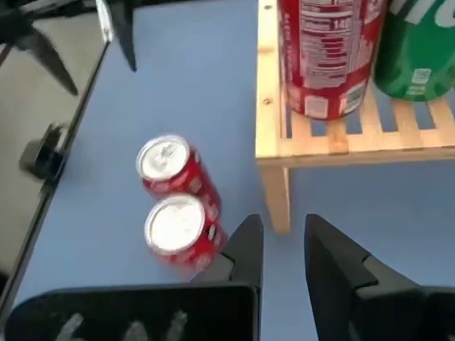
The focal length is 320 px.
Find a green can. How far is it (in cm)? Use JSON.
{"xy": [434, 24], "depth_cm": 18.7}
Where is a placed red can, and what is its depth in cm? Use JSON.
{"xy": [184, 233], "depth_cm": 25.6}
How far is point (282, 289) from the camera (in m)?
0.34
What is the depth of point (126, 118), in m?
0.52
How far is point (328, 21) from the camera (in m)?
0.18
